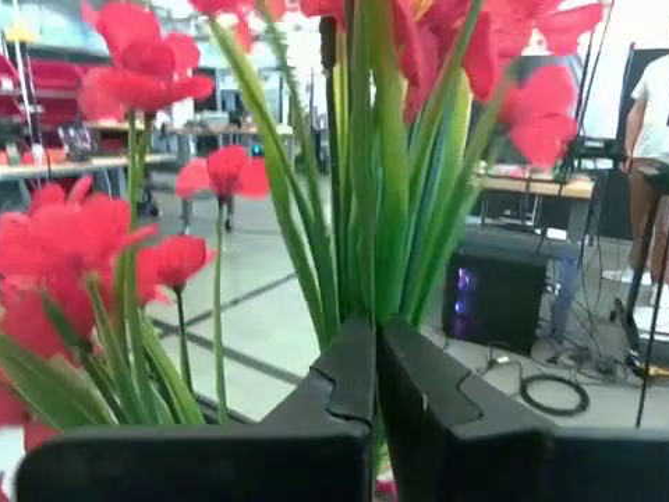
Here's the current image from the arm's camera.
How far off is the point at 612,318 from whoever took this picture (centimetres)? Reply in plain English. The point at 612,318 has a depth from the camera of 273.4 centimetres.
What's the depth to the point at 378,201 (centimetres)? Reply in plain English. From the viewpoint of this photo, the point at 378,201 is 10.8 centimetres away.
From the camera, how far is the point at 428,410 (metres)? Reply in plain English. From the lens, the point at 428,410 is about 0.065 metres away.
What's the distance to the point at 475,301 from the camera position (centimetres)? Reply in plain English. The z-distance from the camera to the point at 475,301 is 239.3 centimetres.
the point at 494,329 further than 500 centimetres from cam nope
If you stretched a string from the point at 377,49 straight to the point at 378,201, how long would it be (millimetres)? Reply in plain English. The point at 377,49 and the point at 378,201 are 34 millimetres apart.
